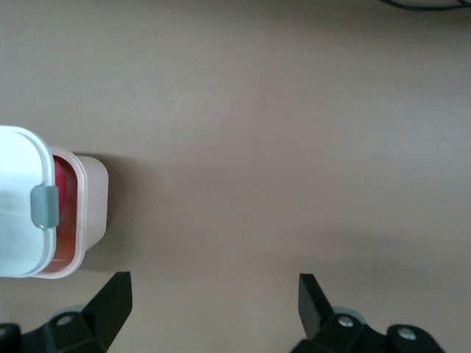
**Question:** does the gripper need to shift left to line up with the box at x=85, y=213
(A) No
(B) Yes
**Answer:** B

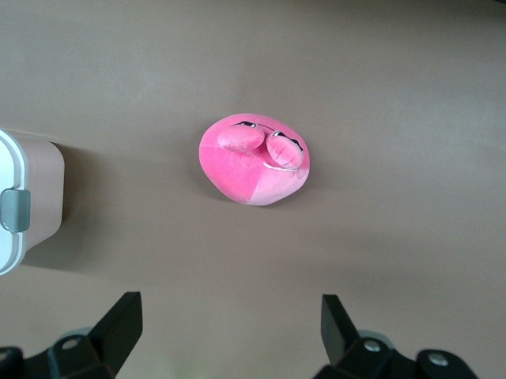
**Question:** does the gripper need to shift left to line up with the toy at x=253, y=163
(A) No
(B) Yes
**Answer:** A

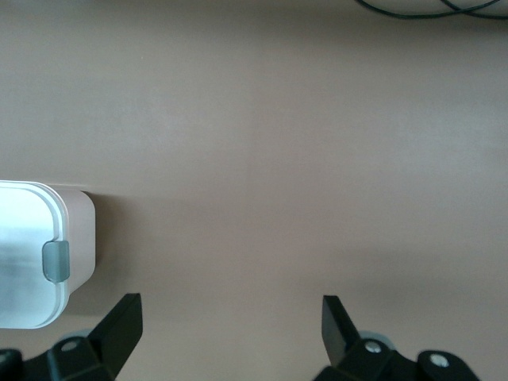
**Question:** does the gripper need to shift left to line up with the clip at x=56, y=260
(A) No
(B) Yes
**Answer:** B

